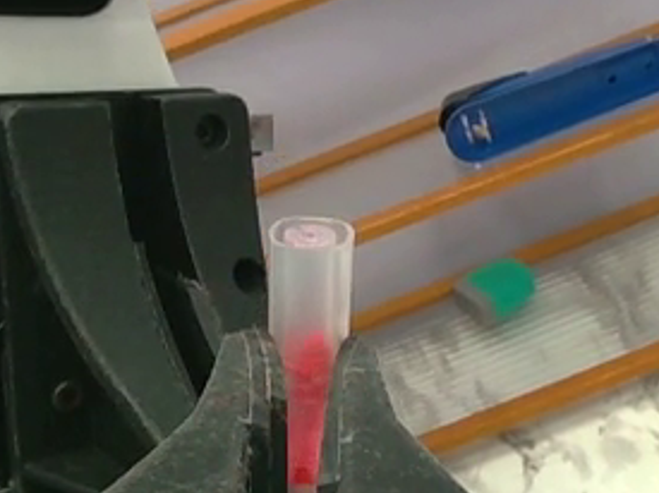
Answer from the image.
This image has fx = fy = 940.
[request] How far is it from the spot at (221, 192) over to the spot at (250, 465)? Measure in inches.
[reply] 4.3
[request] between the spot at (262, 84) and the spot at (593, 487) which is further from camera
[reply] spot at (262, 84)
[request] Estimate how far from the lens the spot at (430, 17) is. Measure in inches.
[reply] 27.2
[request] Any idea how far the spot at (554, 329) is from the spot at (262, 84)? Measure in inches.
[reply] 10.8
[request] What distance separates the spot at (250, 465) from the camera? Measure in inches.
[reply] 3.8
